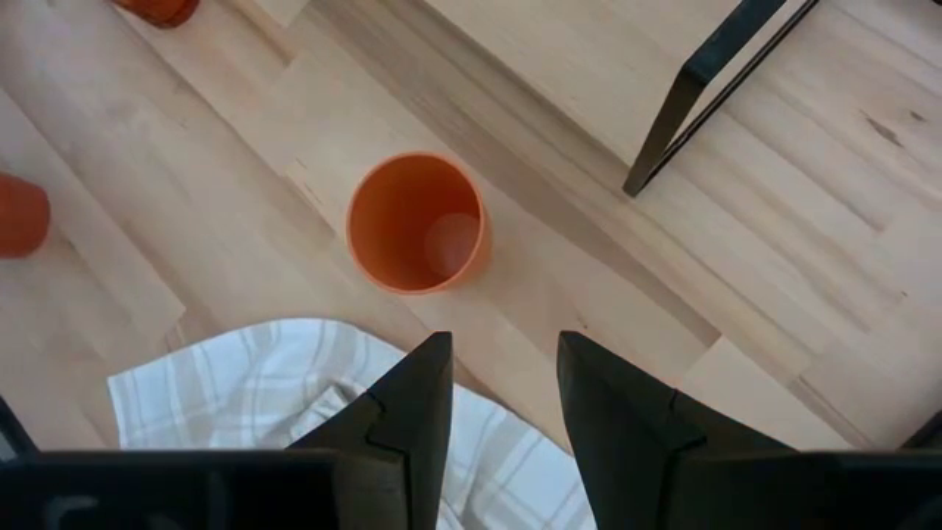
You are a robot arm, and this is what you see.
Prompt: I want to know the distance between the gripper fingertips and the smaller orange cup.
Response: 0.241 m

